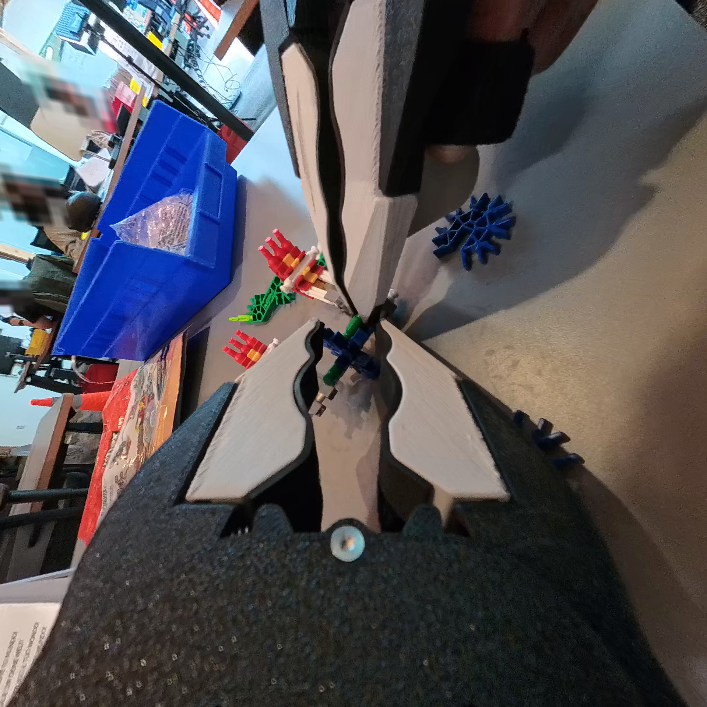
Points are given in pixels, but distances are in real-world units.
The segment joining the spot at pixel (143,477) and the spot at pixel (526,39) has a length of 145 millimetres.
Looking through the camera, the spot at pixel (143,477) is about 66 millimetres away.
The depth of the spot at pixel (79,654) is 43 millimetres.
